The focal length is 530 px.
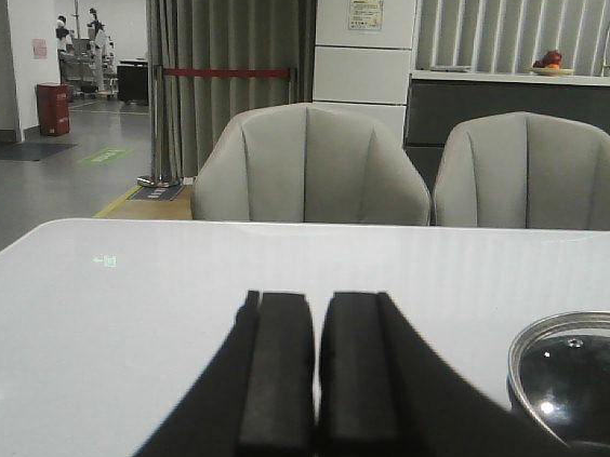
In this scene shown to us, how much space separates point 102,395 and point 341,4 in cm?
302.7

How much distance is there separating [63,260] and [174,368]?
0.291 metres

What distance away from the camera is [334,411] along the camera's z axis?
8.5 centimetres

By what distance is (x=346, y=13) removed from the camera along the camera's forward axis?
121.39 inches

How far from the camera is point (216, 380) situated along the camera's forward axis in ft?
0.286

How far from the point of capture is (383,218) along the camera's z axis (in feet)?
3.665

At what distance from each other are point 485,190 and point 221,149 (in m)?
0.583

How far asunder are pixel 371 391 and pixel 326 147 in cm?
109.8

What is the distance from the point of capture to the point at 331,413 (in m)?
0.085

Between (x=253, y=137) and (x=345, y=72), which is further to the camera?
(x=345, y=72)

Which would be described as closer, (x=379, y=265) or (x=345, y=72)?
(x=379, y=265)

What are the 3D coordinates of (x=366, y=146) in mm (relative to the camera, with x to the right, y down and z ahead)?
(133, -179, 1146)

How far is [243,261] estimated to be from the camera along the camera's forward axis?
0.717m

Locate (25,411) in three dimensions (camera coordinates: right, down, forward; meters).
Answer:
(-0.215, 0.140, 0.423)

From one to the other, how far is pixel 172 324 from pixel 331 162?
0.684 metres

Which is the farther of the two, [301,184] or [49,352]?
[301,184]

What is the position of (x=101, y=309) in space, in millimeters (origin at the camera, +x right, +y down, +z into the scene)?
(-218, 86, 580)

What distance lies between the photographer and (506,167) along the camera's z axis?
118.2cm

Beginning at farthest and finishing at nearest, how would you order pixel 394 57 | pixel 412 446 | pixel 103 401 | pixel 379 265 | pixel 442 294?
1. pixel 394 57
2. pixel 379 265
3. pixel 442 294
4. pixel 103 401
5. pixel 412 446

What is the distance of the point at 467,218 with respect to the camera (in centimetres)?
113.4

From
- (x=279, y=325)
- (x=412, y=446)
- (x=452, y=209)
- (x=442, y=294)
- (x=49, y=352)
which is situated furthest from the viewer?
(x=452, y=209)

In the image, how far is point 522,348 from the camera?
357 millimetres

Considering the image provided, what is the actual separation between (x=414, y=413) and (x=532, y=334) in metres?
0.327
